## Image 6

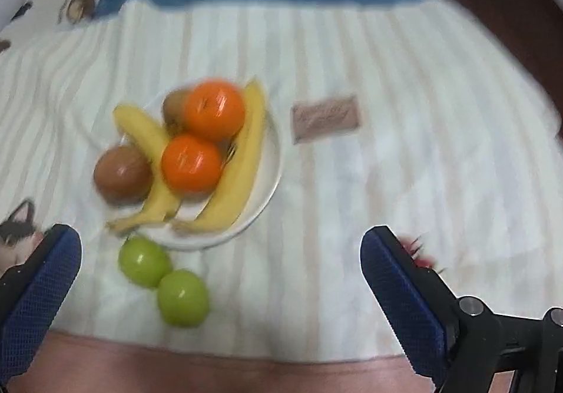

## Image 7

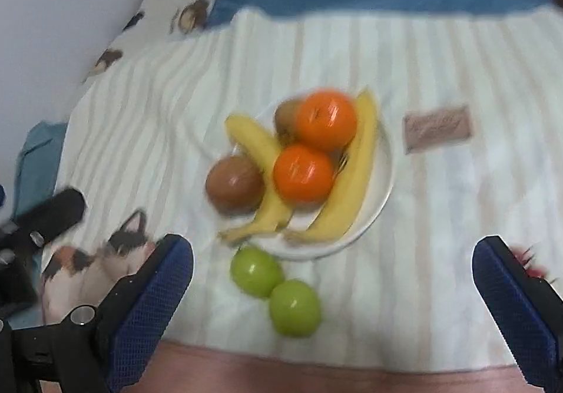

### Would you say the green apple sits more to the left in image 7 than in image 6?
No

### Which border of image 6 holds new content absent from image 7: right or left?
Right

